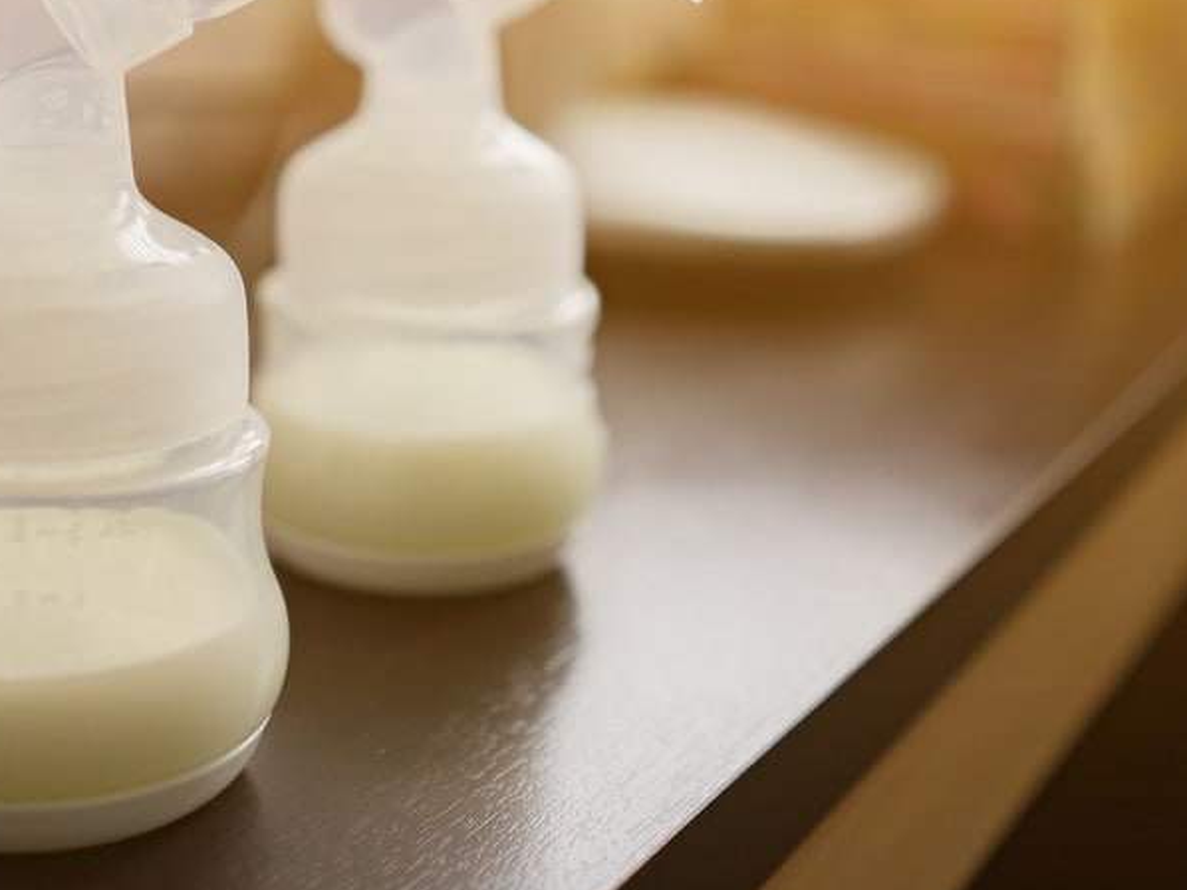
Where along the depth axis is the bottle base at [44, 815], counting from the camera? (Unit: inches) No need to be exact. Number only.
13
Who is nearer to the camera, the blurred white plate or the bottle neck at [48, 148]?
bottle neck
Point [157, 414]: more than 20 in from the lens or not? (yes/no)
No
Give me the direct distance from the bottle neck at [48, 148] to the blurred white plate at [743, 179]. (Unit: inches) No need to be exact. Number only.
15
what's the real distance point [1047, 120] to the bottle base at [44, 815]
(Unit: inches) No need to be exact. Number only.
18
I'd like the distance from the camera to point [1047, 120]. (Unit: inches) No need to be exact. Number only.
28
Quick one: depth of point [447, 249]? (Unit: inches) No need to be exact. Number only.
17
